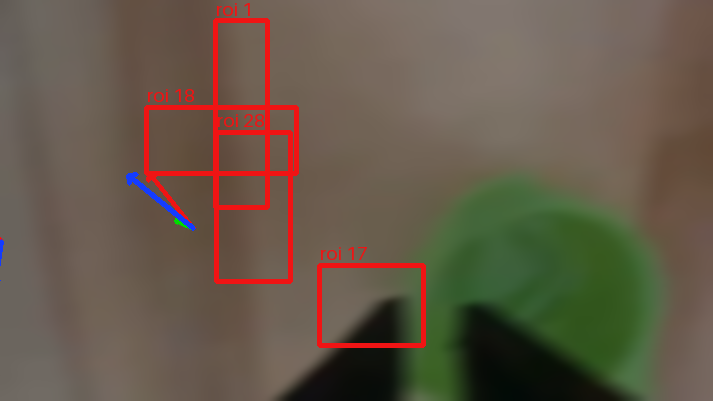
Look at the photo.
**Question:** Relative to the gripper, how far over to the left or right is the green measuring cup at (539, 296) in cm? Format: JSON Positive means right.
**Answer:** {"right_cm": 3.1}

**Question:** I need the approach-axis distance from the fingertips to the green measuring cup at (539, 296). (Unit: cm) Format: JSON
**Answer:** {"estimate_cm": 4.0}

